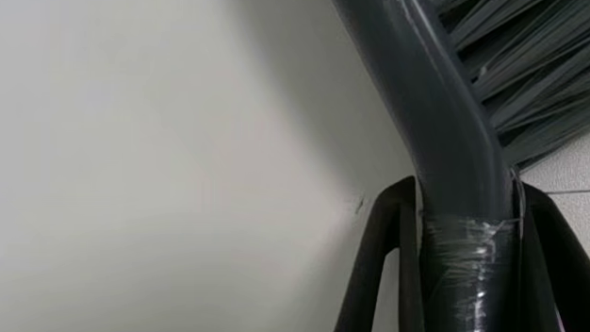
depth of the spot at pixel [383, 35] Answer: about 4.4 inches
How much farther from the camera is the spot at pixel [145, 95] than the spot at pixel [444, 315]? Answer: about 1.6 inches
How far does the spot at pixel [134, 69] lie from the point of view of this shot? Answer: about 5.8 inches
Compare the spot at pixel [532, 36] with the spot at pixel [29, 138]: which one is closer to the camera? Answer: the spot at pixel [532, 36]
Distance of the spot at pixel [139, 50] from the lens? Answer: about 5.8 inches
